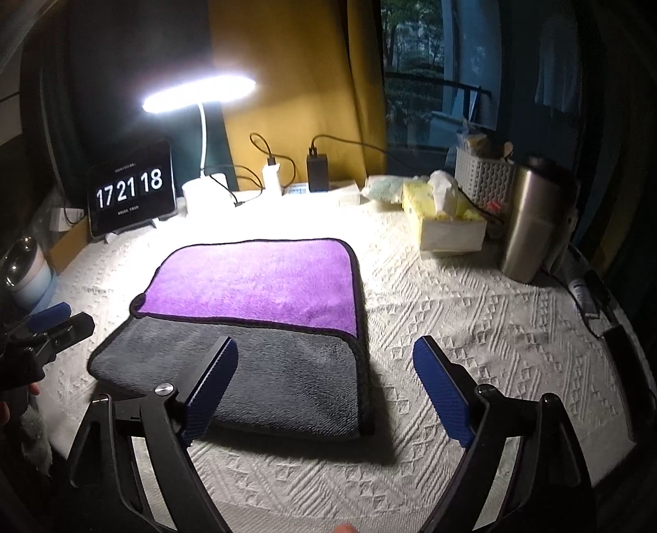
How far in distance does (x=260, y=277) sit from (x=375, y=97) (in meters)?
0.379

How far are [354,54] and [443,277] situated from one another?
0.386 m

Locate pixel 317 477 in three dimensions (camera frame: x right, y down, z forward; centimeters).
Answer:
(-0.6, 15.7, 14.0)

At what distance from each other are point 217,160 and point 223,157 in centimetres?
1.9

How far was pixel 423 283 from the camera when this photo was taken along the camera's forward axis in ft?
0.973

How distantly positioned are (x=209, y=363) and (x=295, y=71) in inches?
18.16

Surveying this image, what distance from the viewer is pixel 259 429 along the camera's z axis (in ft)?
0.531

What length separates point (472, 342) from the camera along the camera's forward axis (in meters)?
0.220

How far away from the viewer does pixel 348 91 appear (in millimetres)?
364

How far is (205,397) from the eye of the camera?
0.072 meters

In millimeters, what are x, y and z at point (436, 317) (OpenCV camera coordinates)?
(120, 54, 253)

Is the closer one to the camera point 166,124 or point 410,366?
point 410,366

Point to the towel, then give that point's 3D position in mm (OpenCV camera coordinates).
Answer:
(255, 324), at (-73, 58, 249)

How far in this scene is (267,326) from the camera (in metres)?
0.249

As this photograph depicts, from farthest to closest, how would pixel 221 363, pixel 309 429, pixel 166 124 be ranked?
pixel 166 124 > pixel 309 429 > pixel 221 363

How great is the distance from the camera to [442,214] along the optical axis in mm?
276

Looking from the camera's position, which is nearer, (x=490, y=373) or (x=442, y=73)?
(x=490, y=373)

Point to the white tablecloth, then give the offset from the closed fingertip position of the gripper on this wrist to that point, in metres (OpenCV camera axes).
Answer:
(472, 328), offset (0.154, 0.028, 0.100)

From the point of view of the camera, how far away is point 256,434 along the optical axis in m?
0.170
